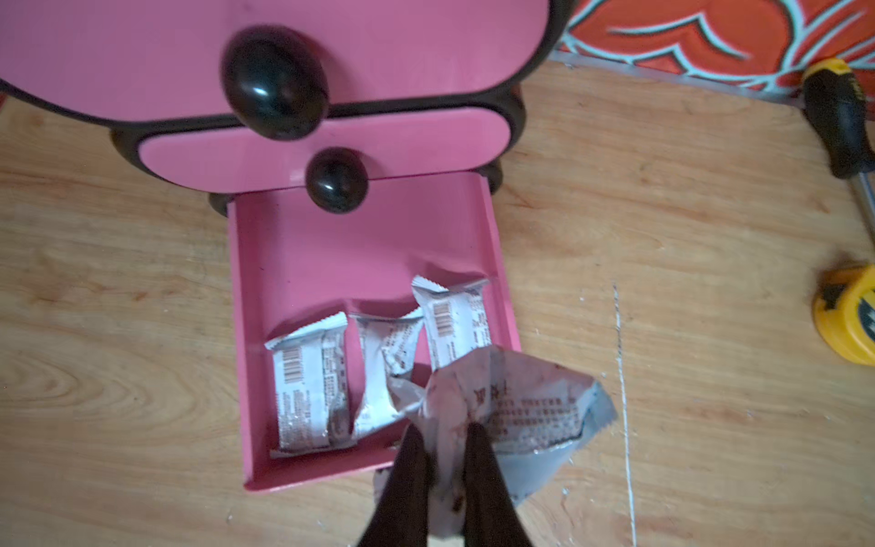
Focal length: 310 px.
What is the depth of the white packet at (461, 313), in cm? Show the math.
Real size ≈ 4.3 cm
Edge pixels: (425, 323), (484, 308)
Size in the image = √((484 - 425)² + (323 - 308)²) = 61 px
Distance from the camera = focal length × real size / size in the image = 310 × 4.3 / 61 = 21.9 cm
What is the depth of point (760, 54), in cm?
26.7
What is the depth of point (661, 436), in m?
0.222
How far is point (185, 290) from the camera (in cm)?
23.7
